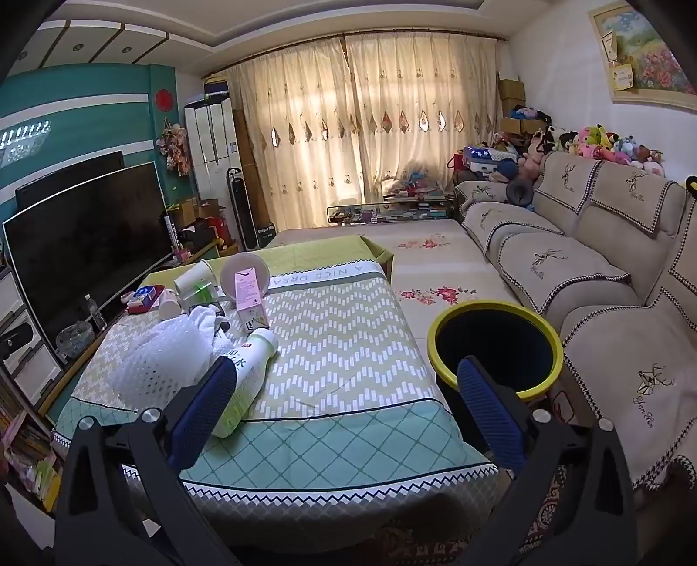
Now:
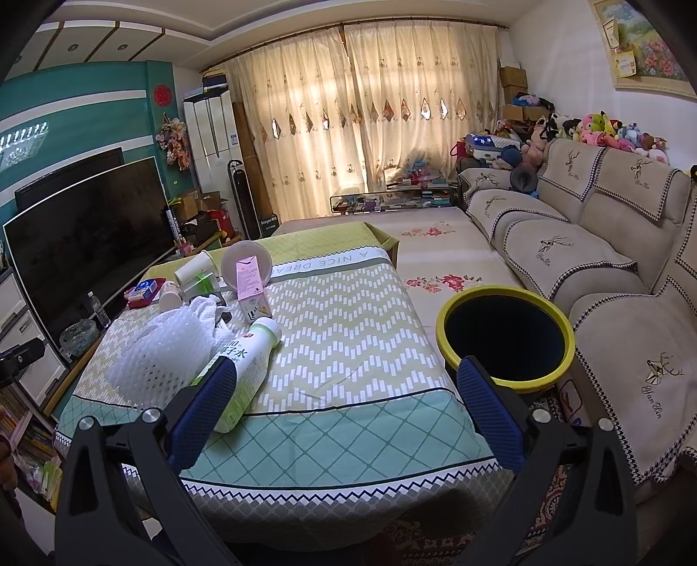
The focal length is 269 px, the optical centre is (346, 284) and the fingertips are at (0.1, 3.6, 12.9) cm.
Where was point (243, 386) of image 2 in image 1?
[242, 393]
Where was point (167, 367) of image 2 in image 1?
[167, 373]
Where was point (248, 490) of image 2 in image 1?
[245, 491]
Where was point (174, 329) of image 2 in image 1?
[174, 337]
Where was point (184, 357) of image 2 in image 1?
[183, 363]
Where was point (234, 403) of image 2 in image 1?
[233, 409]
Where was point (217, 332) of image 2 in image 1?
[216, 341]
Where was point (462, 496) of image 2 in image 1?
[449, 501]
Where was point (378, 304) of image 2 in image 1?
[371, 318]
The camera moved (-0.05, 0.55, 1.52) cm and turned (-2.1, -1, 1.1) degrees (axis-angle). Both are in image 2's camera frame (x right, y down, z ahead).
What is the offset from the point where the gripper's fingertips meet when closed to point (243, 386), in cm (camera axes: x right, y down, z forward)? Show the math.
In image 1: (242, 393)
Lens distortion: too large to triangulate
Depth by eye ≈ 24.7 cm
Right of the camera ≈ -10.5 cm
Down from the camera ≈ 10.4 cm
From the fingertips = (right, down, depth) − fingertips = (-10.5, 10.4, 24.7) − (0.1, 3.6, 12.9) = (-10.6, 6.8, 11.8) cm
Would the fingertips close on that exact spot? no
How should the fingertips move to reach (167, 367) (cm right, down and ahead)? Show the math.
In image 1: (167, 373)
Lens distortion: too large to triangulate
Depth by eye ≈ 24.2 cm
Right of the camera ≈ -20.1 cm
Down from the camera ≈ 9.3 cm
From the fingertips = (right, down, depth) − fingertips = (-20.1, 9.3, 24.2) − (0.1, 3.6, 12.9) = (-20.2, 5.7, 11.3) cm
Would the fingertips close on that exact spot? no
